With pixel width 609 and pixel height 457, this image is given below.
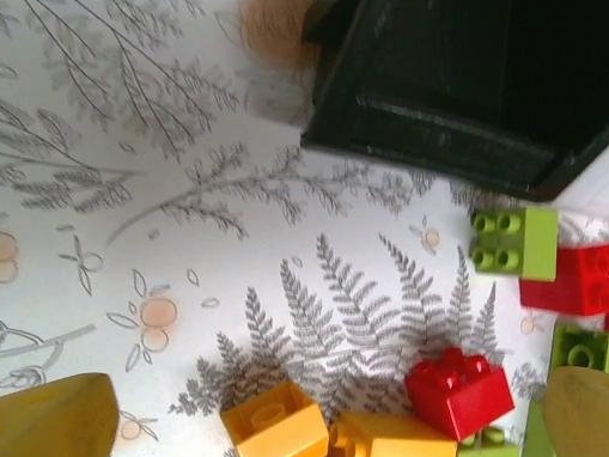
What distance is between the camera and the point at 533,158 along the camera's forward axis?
19.1cm

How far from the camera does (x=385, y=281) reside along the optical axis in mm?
211

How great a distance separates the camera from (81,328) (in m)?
0.170

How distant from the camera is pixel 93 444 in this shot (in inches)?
3.48

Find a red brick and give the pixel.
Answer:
(461,390)

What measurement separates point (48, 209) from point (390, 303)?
0.469 feet

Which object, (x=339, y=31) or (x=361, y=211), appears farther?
(x=361, y=211)

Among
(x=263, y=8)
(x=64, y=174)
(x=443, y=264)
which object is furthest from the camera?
(x=443, y=264)

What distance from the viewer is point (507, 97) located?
22.9 cm

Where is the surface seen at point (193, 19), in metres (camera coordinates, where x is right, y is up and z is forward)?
(-0.045, 0.084, 0.186)

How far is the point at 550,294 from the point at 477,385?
2.52 inches

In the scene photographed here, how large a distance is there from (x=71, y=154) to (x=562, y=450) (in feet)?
0.564

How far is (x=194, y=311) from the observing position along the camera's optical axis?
7.19 inches

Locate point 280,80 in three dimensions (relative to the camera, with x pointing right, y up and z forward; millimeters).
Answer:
(-10, 63, 197)

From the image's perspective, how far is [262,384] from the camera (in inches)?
7.49

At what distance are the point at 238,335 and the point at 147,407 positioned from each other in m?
0.042

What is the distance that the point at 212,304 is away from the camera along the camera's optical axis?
185 mm

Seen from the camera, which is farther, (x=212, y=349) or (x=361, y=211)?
(x=361, y=211)
